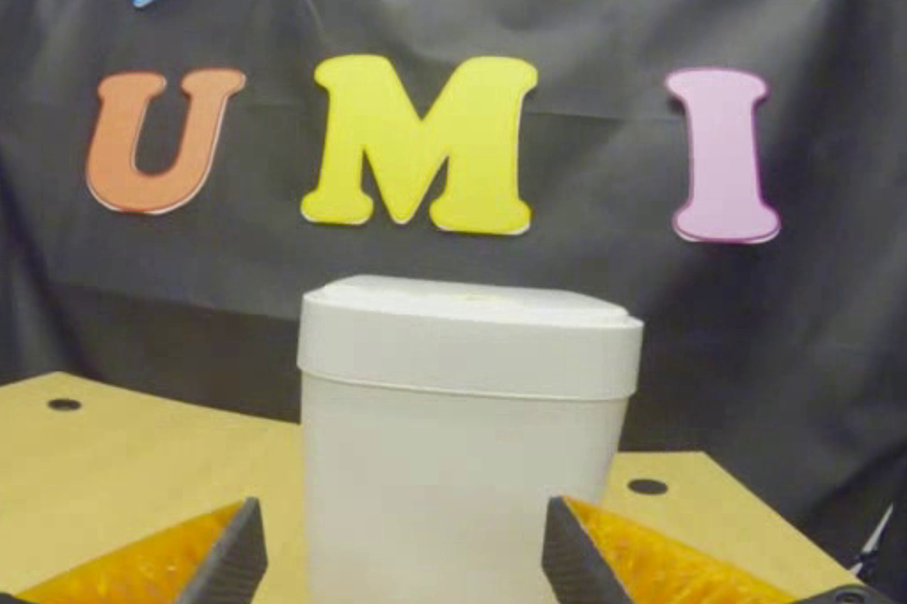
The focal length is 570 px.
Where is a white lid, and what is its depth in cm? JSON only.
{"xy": [414, 334], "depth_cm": 28.8}
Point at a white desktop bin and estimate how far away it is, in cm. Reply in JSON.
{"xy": [469, 379], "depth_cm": 28.6}
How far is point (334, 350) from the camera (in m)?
0.292
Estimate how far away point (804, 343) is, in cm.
72.3
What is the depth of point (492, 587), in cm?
29.6
